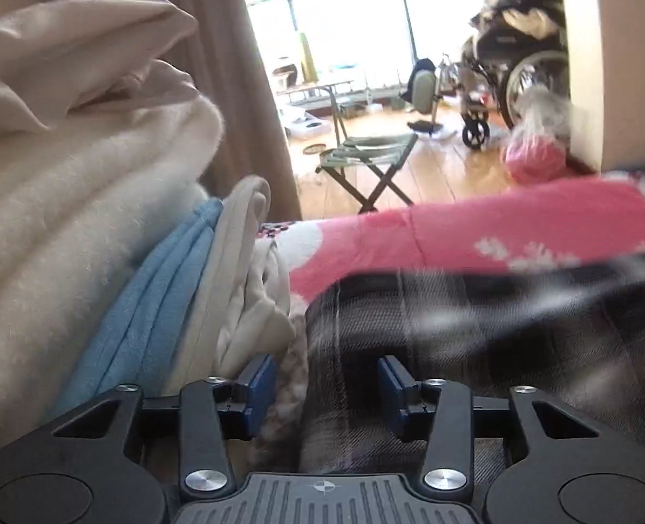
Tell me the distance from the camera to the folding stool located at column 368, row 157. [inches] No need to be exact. About 51 inches
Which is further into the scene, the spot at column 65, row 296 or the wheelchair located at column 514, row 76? The wheelchair located at column 514, row 76
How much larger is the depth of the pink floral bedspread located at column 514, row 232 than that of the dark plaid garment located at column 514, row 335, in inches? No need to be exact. About 8 inches
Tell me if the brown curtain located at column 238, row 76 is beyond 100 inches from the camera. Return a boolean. False
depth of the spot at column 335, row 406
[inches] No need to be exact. About 7 inches
